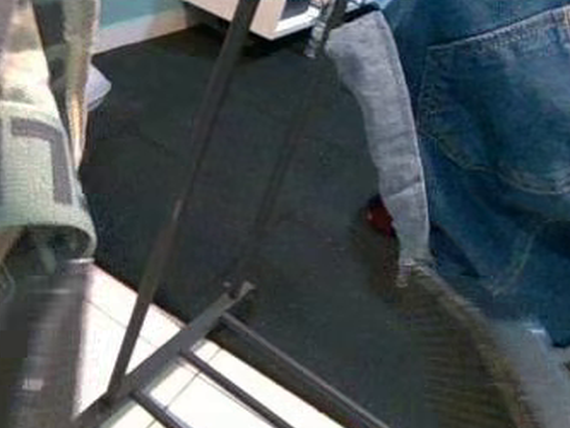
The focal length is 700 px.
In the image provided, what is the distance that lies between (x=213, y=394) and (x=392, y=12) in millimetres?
758

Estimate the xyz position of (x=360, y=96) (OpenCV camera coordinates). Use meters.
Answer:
(0.044, -0.071, 0.421)

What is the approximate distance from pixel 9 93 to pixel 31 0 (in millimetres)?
30

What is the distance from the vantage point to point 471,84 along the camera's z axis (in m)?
0.42

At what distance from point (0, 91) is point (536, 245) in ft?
1.31

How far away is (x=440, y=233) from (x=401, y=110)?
0.324ft

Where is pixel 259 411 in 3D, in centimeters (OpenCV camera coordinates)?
(-3.9, 28.6, 101.9)

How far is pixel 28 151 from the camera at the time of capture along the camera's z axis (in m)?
0.17

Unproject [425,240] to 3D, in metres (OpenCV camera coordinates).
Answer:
(0.090, 0.017, 0.467)

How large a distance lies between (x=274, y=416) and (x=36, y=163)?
90.1 cm

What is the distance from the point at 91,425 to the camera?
79.7 cm

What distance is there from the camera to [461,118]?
1.420 feet

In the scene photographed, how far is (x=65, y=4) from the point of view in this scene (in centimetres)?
18.5

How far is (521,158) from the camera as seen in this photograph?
439 millimetres

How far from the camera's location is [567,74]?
417 mm

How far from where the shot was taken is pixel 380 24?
0.41 meters

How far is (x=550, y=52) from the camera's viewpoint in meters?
0.41

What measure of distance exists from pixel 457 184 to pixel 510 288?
10.0 cm
